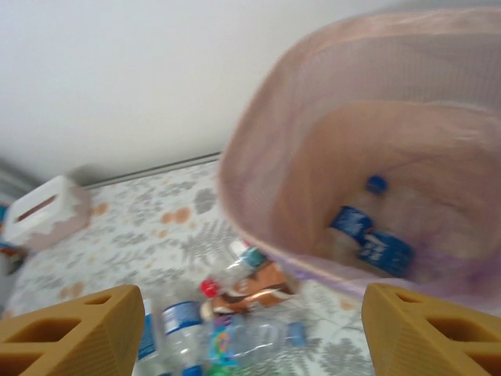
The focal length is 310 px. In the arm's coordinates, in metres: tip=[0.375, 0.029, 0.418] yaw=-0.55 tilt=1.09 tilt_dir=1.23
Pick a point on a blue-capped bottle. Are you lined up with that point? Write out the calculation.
Blue-capped bottle: at (368, 236)
Going straight down, the gripper lands at: (369, 368)
Gap right in the picture: about 0.036 m
Gap up in the picture: about 0.158 m
Picture right, in the arm's axes = (cos(yaw), sin(yaw)) = (cos(-0.55), sin(-0.55)) = (0.853, -0.523)
Picture up, in the arm's axes = (-sin(yaw), cos(yaw)) = (0.523, 0.853)
Move = gap right * picture right + gap up * picture up = 0.036 * (0.853, -0.523) + 0.158 * (0.523, 0.853) = (0.113, 0.116) m
Goal = tip + move = (0.375, 0.029) + (0.113, 0.116) = (0.488, 0.145) m
Length of the move = sqrt(0.113^2 + 0.116^2) = 0.162 m
Lined up (within 0.02 m)? 0.162 >= 0.02, so no
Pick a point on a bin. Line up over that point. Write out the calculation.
Bin: at (313, 117)
Going straight down, the gripper lands at: (369, 368)
Gap right in the picture: about 0.006 m (measured in the arm's xy plane; from this camera angle, the point appears left of the landing spot)
Gap up in the picture: about 0.249 m
Picture right, in the arm's axes = (cos(yaw), sin(yaw)) = (cos(-0.55), sin(-0.55)) = (0.853, -0.523)
Picture up, in the arm's axes = (-sin(yaw), cos(yaw)) = (0.523, 0.853)
Move = gap right * picture right + gap up * picture up = 0.006 * (0.853, -0.523) + 0.249 * (0.523, 0.853) = (0.135, 0.209) m
Goal = tip + move = (0.375, 0.029) + (0.135, 0.209) = (0.510, 0.238) m
Length of the move = sqrt(0.135^2 + 0.209^2) = 0.249 m
Lined up already (within 0.02 m)? 0.249 >= 0.02, so no
